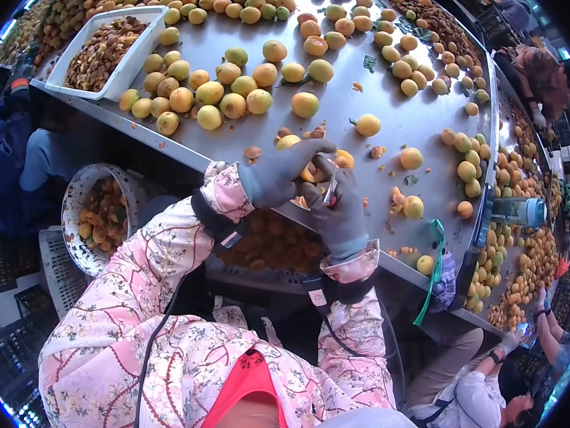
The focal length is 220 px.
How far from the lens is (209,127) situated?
0.362 metres

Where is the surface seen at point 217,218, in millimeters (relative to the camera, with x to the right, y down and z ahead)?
(-88, 5, 275)

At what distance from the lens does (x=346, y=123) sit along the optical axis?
1.345 ft

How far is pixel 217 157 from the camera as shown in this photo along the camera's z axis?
429mm

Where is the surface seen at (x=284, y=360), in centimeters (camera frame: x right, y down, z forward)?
(0.0, 20.4, 25.7)

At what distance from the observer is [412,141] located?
1.431 ft

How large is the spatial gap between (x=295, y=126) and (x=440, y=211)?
0.406 m

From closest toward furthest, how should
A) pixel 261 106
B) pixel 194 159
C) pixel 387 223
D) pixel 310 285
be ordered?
pixel 310 285
pixel 194 159
pixel 261 106
pixel 387 223

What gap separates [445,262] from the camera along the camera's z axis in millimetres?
401

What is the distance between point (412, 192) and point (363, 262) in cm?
27.5

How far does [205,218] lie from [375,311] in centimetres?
27.1

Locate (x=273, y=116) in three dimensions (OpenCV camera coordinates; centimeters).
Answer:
(-2.3, -20.6, 43.3)

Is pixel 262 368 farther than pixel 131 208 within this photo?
No

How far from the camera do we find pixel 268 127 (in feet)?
1.417

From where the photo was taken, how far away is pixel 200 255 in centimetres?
28.6

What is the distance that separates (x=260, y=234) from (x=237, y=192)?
0.376 metres

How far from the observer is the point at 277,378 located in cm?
20.9

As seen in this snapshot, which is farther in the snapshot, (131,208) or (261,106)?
(131,208)

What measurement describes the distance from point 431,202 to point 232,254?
0.546 metres

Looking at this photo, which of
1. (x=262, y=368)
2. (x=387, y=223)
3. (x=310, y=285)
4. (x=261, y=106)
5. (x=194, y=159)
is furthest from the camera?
(x=387, y=223)

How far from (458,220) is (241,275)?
0.616 meters

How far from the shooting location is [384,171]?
426 millimetres

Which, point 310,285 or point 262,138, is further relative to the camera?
point 262,138
